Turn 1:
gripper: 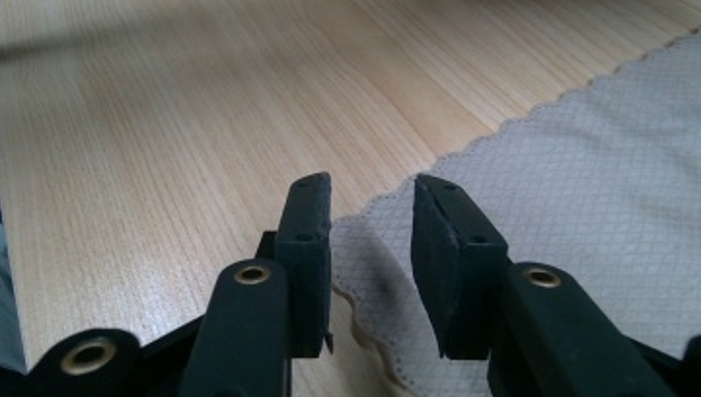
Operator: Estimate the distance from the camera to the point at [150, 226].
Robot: Roughly 12.6 centimeters
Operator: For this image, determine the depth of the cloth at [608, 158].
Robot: Roughly 13.8 centimeters
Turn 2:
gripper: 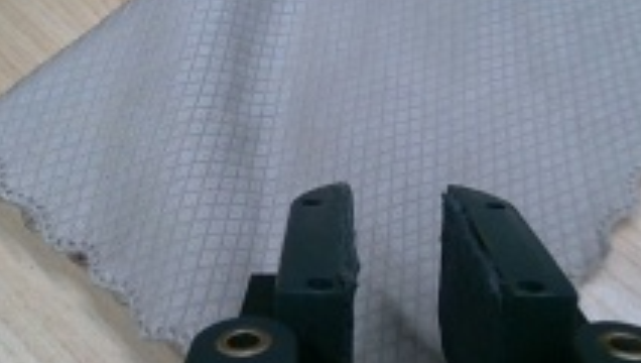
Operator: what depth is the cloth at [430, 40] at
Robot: Roughly 16.0 centimeters
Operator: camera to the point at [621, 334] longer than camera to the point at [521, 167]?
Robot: No
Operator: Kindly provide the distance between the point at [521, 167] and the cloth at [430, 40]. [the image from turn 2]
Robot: Roughly 4.1 centimeters
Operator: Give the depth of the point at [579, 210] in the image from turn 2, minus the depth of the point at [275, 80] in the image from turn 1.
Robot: -2.7 centimeters
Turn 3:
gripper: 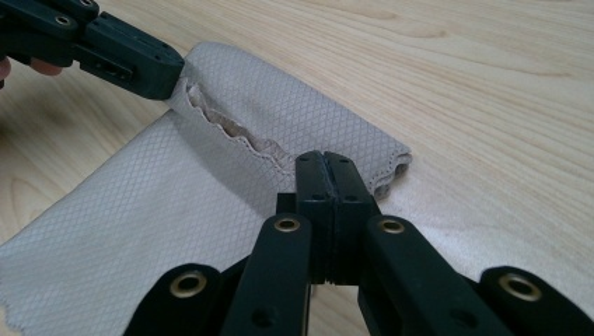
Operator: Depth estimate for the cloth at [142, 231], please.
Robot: Roughly 14.2 centimeters
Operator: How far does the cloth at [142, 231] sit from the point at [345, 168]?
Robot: Roughly 10.5 centimeters
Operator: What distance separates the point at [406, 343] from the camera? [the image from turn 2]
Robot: Roughly 9.9 centimeters
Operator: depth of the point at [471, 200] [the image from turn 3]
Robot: Roughly 12.8 centimeters
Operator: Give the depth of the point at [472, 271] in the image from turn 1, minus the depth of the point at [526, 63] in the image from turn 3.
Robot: -8.8 centimeters
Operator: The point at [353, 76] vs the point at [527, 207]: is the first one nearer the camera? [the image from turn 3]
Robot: No
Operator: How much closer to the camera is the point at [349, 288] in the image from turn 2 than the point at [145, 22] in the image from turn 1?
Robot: 10.4 centimeters
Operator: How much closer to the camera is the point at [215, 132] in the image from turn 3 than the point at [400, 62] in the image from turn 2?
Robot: 2.1 centimeters
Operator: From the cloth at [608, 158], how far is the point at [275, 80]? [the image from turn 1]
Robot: Roughly 11.7 centimeters
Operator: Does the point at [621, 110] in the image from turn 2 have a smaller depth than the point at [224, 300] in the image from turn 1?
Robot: No
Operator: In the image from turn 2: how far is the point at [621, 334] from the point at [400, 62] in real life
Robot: Roughly 9.9 centimeters
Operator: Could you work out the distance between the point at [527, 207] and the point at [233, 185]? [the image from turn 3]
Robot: Roughly 12.2 centimeters
